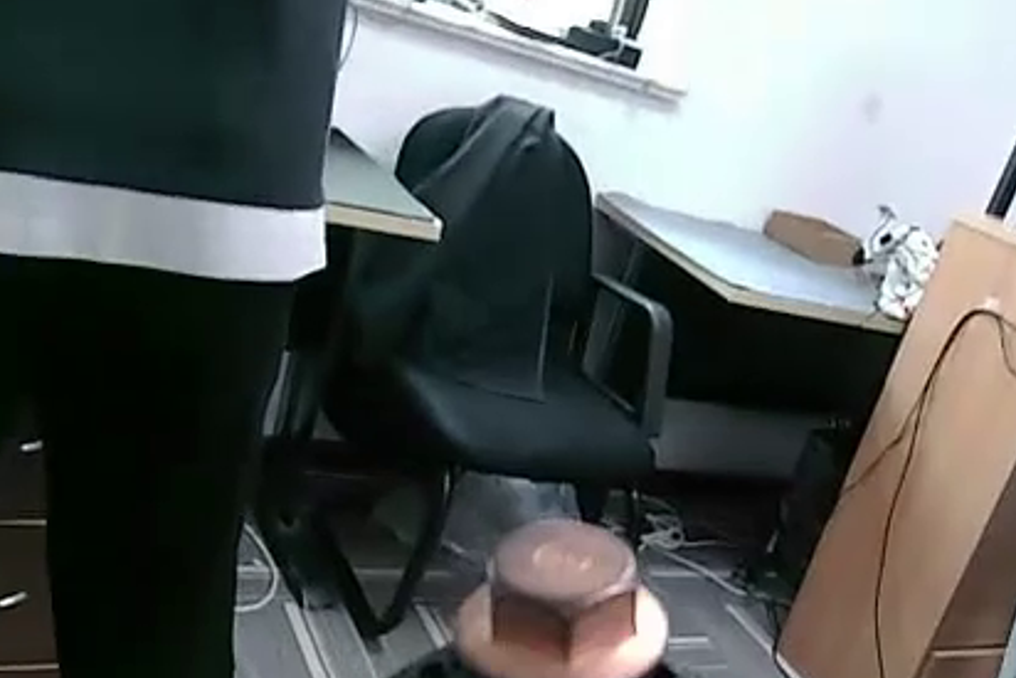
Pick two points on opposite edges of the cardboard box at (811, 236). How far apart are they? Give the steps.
Real size ≈ 23.8 cm
Edge pixels: (769, 215), (855, 258)
Size in the image = √((855 − 769)² + (258 − 215)²) = 96 px
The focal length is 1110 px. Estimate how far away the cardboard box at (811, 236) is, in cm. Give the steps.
Depth = focal length × real size / size in the image = 1110 × 23.8 / 96 = 275.2 cm
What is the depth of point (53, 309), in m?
0.872
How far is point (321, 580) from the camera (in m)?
2.136
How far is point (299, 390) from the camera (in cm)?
222.7
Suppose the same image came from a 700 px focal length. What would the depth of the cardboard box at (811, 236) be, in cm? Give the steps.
Depth = focal length × real size / size in the image = 700 × 23.8 / 96 = 173.5 cm
